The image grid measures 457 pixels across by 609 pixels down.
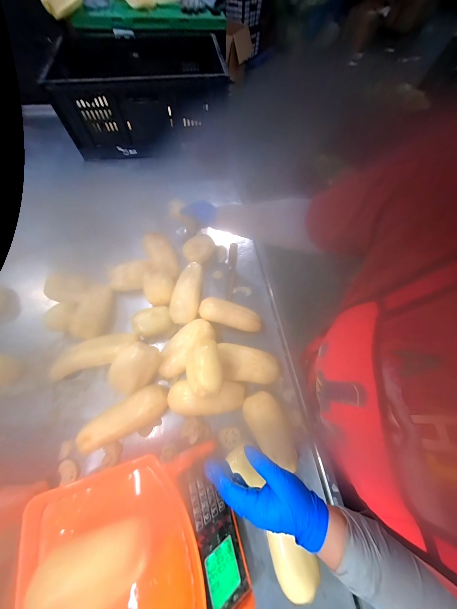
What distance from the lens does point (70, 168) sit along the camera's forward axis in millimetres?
758

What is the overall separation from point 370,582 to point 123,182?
1.192 m

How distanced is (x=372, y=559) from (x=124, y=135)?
1.125 meters

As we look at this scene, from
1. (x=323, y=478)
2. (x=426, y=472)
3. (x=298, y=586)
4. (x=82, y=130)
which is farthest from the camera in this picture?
(x=82, y=130)

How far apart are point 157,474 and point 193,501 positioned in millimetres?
75

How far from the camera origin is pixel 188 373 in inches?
15.73

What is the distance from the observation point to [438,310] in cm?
17.4

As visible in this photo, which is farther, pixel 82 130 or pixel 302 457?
pixel 82 130

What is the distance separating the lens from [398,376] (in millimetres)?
186

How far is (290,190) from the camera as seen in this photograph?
3.477 feet

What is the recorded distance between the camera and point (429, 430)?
0.529 ft

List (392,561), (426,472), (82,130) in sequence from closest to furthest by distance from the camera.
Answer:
1. (426,472)
2. (392,561)
3. (82,130)

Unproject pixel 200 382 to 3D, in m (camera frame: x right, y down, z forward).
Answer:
(-0.054, 0.148, 0.368)

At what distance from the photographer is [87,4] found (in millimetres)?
592

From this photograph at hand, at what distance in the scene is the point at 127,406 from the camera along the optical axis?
15.94 inches

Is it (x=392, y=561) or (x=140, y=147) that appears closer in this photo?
(x=392, y=561)

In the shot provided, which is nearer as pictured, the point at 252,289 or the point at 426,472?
the point at 426,472

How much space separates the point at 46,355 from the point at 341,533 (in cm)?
68.2

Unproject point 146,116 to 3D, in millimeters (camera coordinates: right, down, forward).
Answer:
(-274, -629, 650)

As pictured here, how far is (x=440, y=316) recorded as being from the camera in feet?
0.571

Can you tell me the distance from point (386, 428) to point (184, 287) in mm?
447

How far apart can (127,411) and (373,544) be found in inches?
16.44

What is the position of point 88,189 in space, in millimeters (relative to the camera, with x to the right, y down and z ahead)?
(-584, -480, 814)
